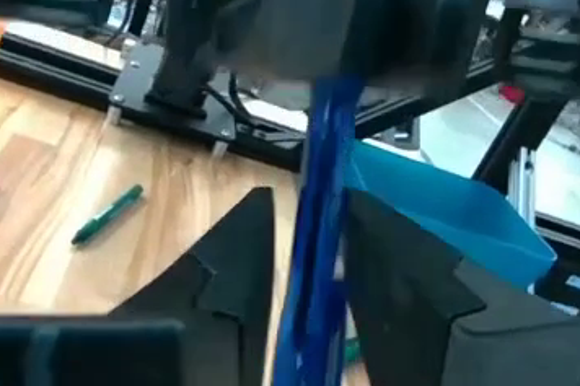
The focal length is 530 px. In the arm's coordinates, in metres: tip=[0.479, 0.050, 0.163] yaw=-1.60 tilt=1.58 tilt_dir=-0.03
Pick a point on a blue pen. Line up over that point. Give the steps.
Blue pen: at (308, 349)
Spot straight below the gripper: (316, 215)
Offset right in the image ≈ 0.005 m
Offset up in the image ≈ -0.014 m
Image right, in the arm's axes = (cos(yaw), sin(yaw)) = (cos(-1.60), sin(-1.60)) = (-0.029, -1.000)
Image up, in the arm's axes = (-sin(yaw), cos(yaw)) = (1.000, -0.029)
Move = offset right · image right + offset up · image up = 0.005 · (-0.029, -1.000) + (-0.014) · (1.000, -0.029) = (-0.014, -0.005) m
Goal = tip + move = (0.479, 0.050) + (-0.014, -0.005) = (0.465, 0.045) m
Length of the move = √((-0.014)² + (-0.005)²) = 0.015 m
Lined up already (within 0.02 m)? 0.015 < 0.02, so yes
